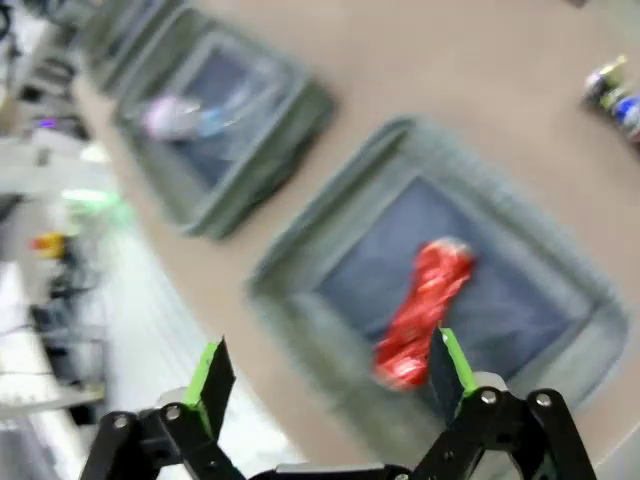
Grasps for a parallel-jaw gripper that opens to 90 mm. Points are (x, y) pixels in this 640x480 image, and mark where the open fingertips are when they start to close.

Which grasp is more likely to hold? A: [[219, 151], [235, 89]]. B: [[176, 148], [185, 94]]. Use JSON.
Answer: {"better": "B", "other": "slips"}

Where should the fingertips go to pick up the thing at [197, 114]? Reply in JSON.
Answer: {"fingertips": [[184, 145], [192, 95]]}

